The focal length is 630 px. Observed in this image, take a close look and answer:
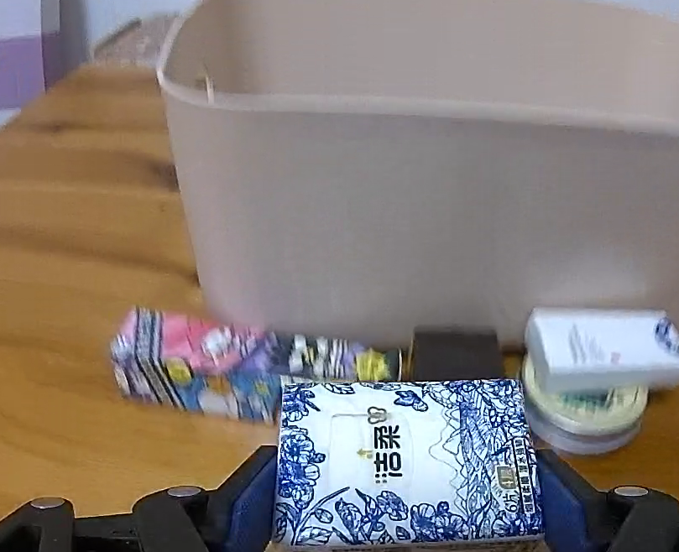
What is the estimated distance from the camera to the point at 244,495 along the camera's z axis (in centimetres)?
11.6

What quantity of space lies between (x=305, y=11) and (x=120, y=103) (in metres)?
0.22

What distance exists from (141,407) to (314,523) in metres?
0.14

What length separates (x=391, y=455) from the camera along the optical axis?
138 millimetres

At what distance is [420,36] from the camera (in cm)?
36.0

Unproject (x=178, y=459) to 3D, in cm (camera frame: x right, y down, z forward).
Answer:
(-6.1, 6.7, 22.2)

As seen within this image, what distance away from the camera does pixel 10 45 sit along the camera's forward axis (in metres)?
0.66

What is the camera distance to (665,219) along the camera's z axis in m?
0.21

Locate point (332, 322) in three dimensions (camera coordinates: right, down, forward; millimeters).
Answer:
(-3, 18, 240)

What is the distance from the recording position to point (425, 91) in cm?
37.9

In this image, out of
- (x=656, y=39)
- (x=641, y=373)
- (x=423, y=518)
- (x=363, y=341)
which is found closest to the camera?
(x=423, y=518)

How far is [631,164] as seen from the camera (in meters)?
0.19

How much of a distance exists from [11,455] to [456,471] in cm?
18.1

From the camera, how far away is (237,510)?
109 millimetres

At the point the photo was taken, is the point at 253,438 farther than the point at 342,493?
Yes

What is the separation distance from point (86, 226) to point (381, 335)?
7.81 inches

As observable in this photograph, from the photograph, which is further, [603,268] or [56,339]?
[56,339]

